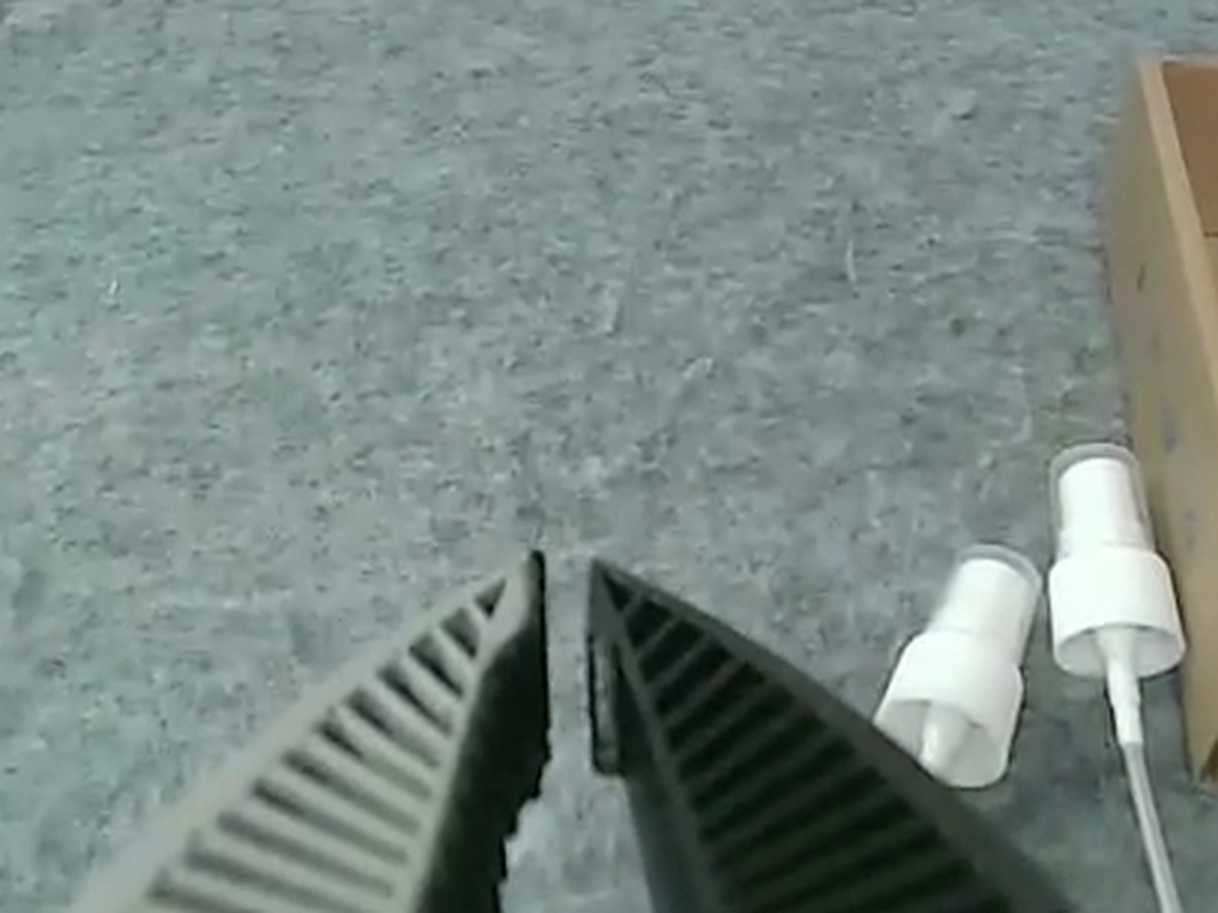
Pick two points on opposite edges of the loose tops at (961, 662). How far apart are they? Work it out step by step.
Actual span ≈ 2.1 cm
Endpoints: (906, 649), (1022, 678)
Span in the image = √((1022 - 906)² + (678 - 649)²) = 120 px
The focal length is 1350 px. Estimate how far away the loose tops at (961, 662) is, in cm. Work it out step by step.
Depth = focal length · actual span / span in the image = 1350 · 2.1 / 120 = 23.6 cm
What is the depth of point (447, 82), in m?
0.414
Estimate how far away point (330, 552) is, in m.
0.286
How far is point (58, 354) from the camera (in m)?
0.334
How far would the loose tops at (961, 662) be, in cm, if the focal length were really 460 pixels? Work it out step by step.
Depth = focal length · actual span / span in the image = 460 · 2.1 / 120 = 8.1 cm
